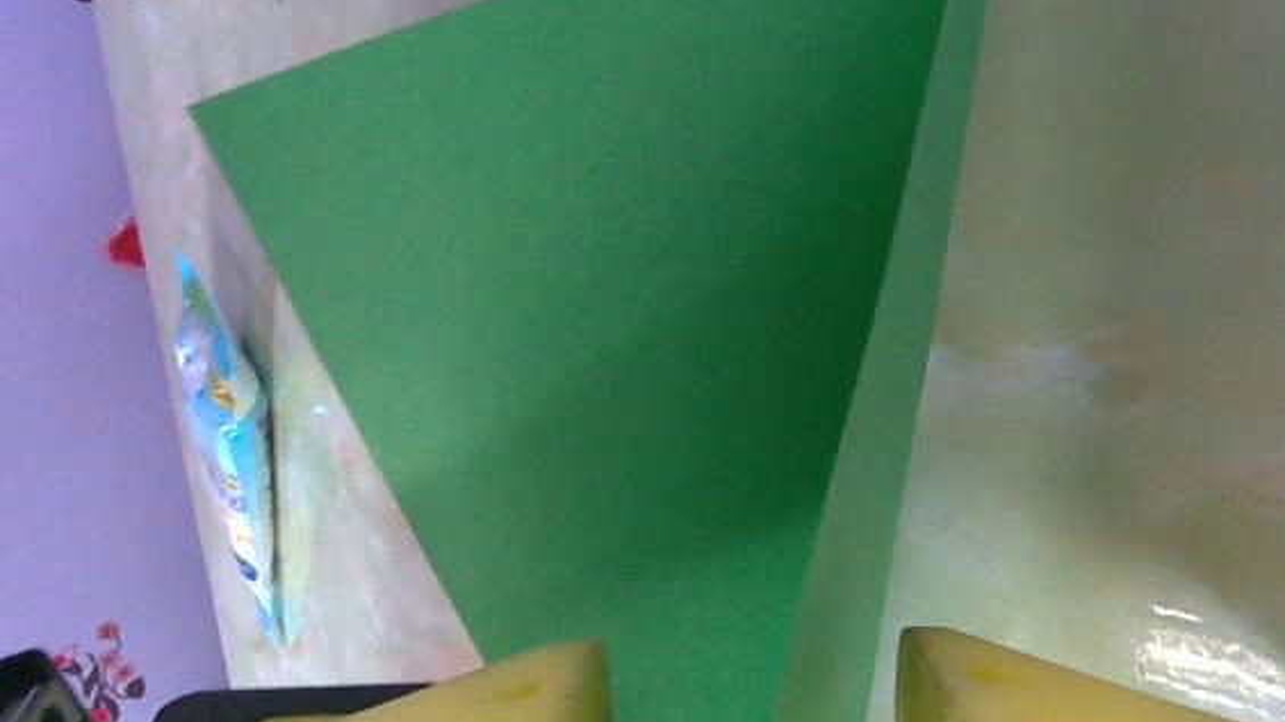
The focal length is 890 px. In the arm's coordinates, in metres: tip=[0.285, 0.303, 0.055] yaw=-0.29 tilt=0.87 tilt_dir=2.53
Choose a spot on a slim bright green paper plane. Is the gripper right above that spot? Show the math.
Slim bright green paper plane: at (600, 228)
Spot straight below the gripper: (978, 554)
Gap right in the image ≈ -0.014 m
Gap up in the image ≈ 0.047 m
Image right, in the arm's axes = (cos(yaw), sin(yaw)) = (cos(-0.29), sin(-0.29)) = (0.958, -0.286)
Image up, in the arm's axes = (-sin(yaw), cos(yaw)) = (0.286, 0.958)
Move = gap right × image right + gap up × image up = -0.014 × (0.958, -0.286) + 0.047 × (0.286, 0.958) = (0.000, 0.049) m
Target = tip + move = (0.285, 0.303) + (0.000, 0.049) = (0.285, 0.352) m
Length of the move = √(0.000² + 0.049²) = 0.049 m
Lined up (within 0.02 m)? 0.049 ≥ 0.02, so no
